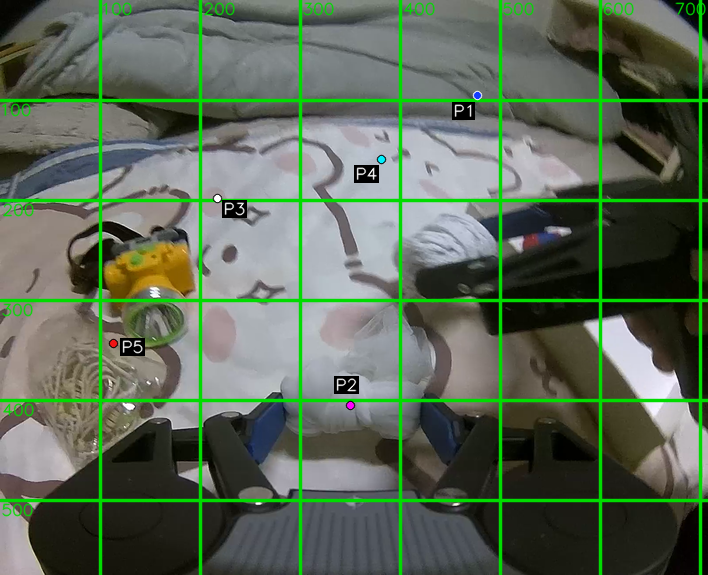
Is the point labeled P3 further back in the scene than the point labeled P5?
Yes

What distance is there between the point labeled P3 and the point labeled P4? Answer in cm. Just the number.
20.4

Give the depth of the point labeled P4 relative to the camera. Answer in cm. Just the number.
37.8

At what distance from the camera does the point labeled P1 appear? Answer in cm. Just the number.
61.3

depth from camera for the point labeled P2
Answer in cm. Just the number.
14.0

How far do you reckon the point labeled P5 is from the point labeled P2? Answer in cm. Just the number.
18.0

